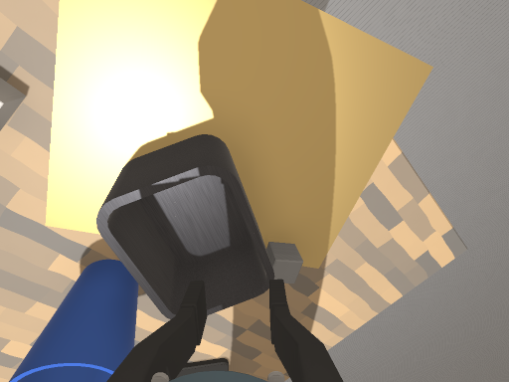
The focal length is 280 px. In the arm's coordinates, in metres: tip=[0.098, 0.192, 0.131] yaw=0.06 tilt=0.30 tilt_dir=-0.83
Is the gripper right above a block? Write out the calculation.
Block: pixel (284, 261)
Where the gripper would land: (219, 192)
Gap right in the picture ≈ 0.056 m
Gap up in the picture ≈ -0.071 m
Picture right, in the arm's axes = (cos(yaw), sin(yaw)) = (cos(0.06), sin(0.06)) = (0.998, 0.060)
Picture up, in the arm's axes = (-sin(yaw), cos(yaw)) = (-0.060, 0.998)
Move = gap right * picture right + gap up * picture up = 0.056 * (0.998, 0.060) + (-0.071) * (-0.060, 0.998) = (0.060, -0.067) m
New position = tip + move = (0.098, 0.192) + (0.060, -0.067) = (0.158, 0.125) m
Distance to move = sqrt(0.060^2 + (-0.067)^2) = 0.090 m
Lined up (within 0.02 m)? 0.090 >= 0.02, so no
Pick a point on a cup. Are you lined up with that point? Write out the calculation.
Cup: pixel (86, 329)
Where the gripper would land: (219, 192)
Gap right in the picture ≈ -0.106 m
Gap up in the picture ≈ -0.055 m
Picture right, in the arm's axes = (cos(yaw), sin(yaw)) = (cos(0.06), sin(0.06)) = (0.998, 0.060)
Picture up, in the arm's axes = (-sin(yaw), cos(yaw)) = (-0.060, 0.998)
Move = gap right * picture right + gap up * picture up = -0.106 * (0.998, 0.060) + (-0.055) * (-0.060, 0.998) = (-0.102, -0.061) m
New position = tip + move = (0.098, 0.192) + (-0.102, -0.061) = (-0.004, 0.131) m
Distance to move = sqrt((-0.102)^2 + (-0.061)^2) = 0.119 m
Lined up (within 0.02 m)? 0.119 >= 0.02, so no
